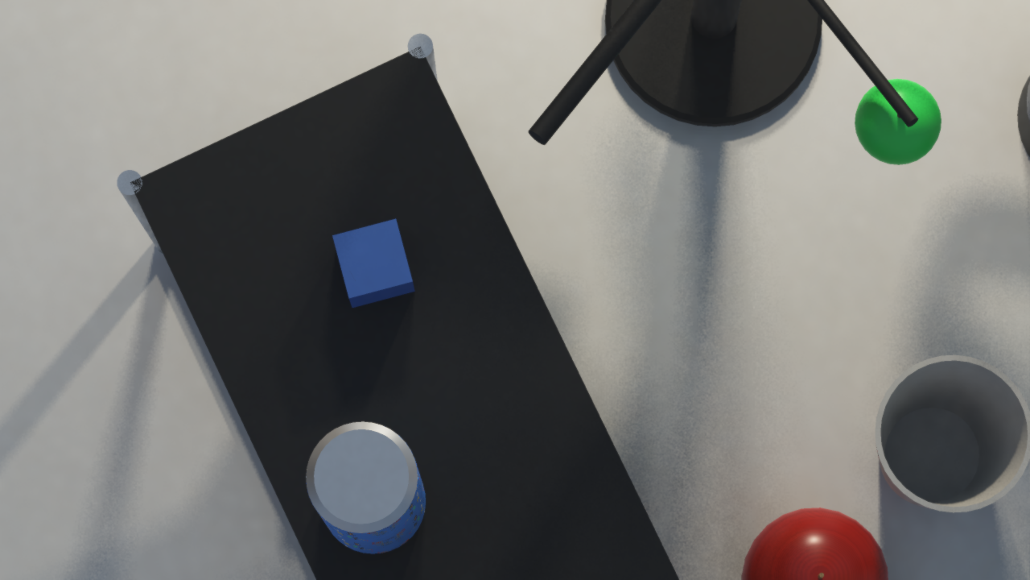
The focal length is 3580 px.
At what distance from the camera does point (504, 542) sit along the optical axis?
182.4 cm

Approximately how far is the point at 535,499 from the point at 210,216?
22.3 centimetres

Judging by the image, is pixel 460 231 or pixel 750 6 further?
pixel 750 6

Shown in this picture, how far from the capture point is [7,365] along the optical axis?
203.3 cm

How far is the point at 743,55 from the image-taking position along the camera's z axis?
6.704 feet

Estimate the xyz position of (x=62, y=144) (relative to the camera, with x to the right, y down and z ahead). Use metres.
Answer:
(-0.259, -0.083, 2.052)

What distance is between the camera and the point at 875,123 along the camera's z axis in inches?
69.44

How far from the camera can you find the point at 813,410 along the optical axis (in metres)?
2.027

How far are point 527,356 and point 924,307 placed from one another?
0.987ft

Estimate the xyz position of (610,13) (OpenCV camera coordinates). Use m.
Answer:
(0.055, -0.158, 2.048)

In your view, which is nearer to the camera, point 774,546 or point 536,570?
point 536,570

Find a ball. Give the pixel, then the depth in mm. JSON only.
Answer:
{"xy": [891, 129], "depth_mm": 1761}

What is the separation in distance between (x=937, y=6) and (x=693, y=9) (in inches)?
5.83

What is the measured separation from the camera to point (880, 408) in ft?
6.282

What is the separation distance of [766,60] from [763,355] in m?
0.168

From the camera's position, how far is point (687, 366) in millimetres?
2031

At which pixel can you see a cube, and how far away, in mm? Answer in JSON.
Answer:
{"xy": [373, 263], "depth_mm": 1812}

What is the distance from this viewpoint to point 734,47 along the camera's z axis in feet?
6.707
